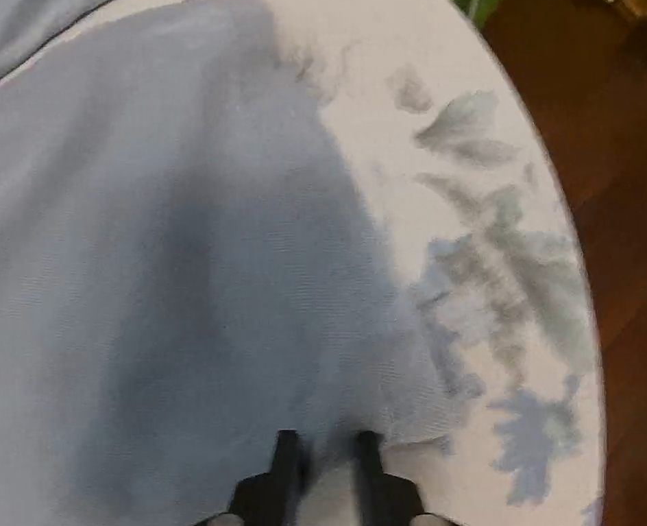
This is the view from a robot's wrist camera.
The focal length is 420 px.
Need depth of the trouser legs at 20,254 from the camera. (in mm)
135
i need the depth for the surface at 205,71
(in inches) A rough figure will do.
7
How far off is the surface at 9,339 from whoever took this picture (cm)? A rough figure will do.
12
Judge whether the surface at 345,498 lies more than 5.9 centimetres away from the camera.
yes
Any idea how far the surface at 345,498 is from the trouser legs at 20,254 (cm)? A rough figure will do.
15
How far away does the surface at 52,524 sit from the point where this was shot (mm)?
111
